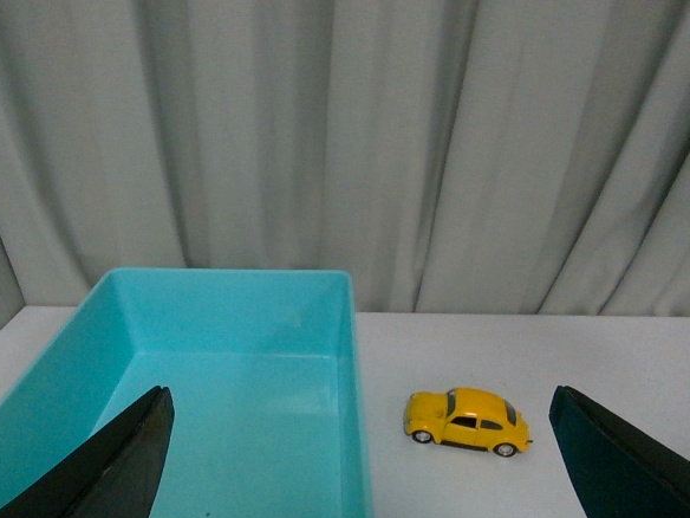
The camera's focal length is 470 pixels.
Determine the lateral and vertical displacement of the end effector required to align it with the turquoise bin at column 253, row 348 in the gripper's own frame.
70 millimeters to the left; 234 millimeters down

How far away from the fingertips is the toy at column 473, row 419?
326 millimeters

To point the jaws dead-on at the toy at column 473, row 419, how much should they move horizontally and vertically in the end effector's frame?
126 millimeters to the right; 218 millimeters down

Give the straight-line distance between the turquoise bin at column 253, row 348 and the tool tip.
408 millimeters

